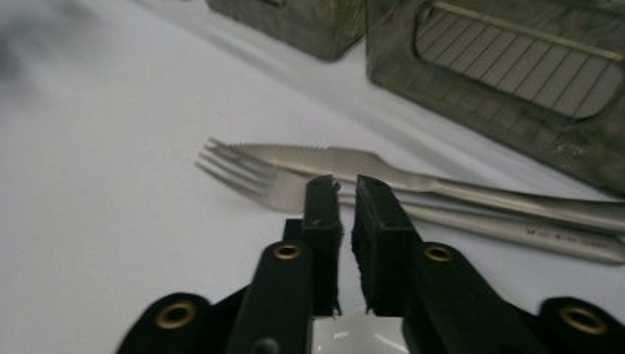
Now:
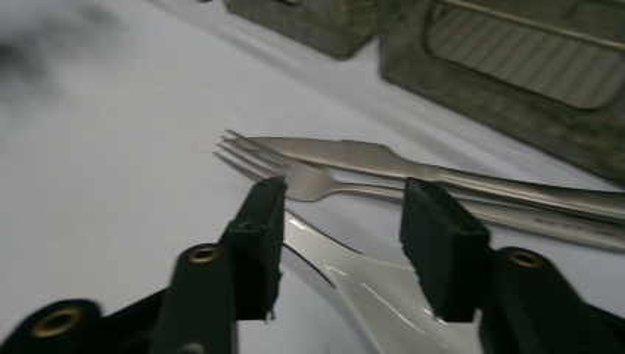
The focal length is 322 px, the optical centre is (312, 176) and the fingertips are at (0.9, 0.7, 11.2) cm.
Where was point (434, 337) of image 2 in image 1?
out of view
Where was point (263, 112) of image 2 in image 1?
[247, 118]
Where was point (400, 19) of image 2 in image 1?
[388, 21]
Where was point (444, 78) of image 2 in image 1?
[433, 83]
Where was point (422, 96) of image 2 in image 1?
[411, 101]
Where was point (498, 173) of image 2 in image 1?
[491, 182]
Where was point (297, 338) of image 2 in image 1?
out of view
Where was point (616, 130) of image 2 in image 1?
[608, 139]
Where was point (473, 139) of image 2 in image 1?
[465, 146]
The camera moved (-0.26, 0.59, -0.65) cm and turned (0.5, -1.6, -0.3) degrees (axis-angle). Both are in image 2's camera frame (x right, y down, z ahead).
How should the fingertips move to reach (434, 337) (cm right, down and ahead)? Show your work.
Match in image 1: out of view, so can't triangulate
Estimated depth ≈ 11.7 cm
Right of the camera = (x - centre x) × depth / focal length = (434 - 312) × 11.7 / 322 = 4.4 cm
Down from the camera = (y - centre y) × depth / focal length = (337 - 176) × 11.7 / 322 = 5.8 cm
Offset = (right, down, depth) - fingertips = (4.4, 5.8, 11.7) - (0.9, 0.7, 11.2) = (3.5, 5.1, 0.5) cm
Between the fingers? no
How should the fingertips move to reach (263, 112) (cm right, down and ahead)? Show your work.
Match in image 1: (247, 118)
Lens distortion: small
Without the rotation = (247, 118) rotated by (-0.5, 1.6, 0.3) degrees = (257, 121)
Disparity in y = 121 - 112 = 9 px, too small to triangulate
Estimated depth ≈ 21.0 cm
Right of the camera = (x - centre x) × depth / focal length = (263 - 312) × 21.0 / 322 = -3.2 cm
Down from the camera = (y - centre y) × depth / focal length = (112 - 176) × 21.0 / 322 = -4.2 cm
Offset = (right, down, depth) - fingertips = (-3.2, -4.2, 21.0) - (0.9, 0.7, 11.2) = (-4.1, -4.9, 9.8) cm
Between the fingers? no
